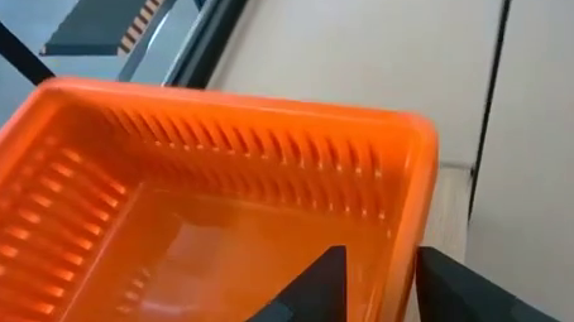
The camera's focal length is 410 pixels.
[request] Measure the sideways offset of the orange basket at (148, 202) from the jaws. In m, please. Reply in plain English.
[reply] 0.103 m left, roughly.
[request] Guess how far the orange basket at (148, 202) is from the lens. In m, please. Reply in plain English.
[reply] Roughly 0.193 m.
